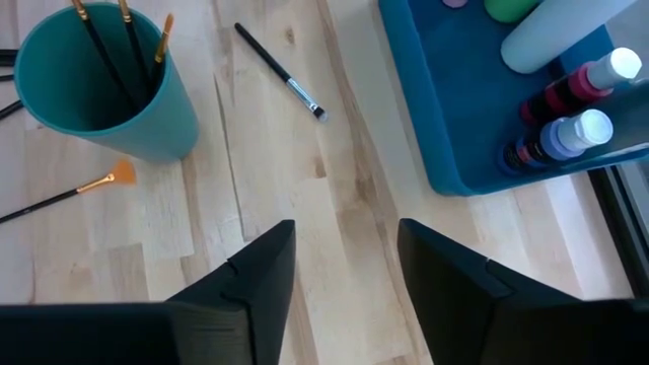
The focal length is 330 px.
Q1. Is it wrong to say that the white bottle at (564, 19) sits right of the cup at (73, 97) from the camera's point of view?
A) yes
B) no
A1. B

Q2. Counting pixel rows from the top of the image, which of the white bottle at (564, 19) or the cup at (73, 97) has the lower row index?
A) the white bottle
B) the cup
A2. A

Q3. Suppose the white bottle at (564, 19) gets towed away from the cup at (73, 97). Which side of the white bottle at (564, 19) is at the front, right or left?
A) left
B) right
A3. B

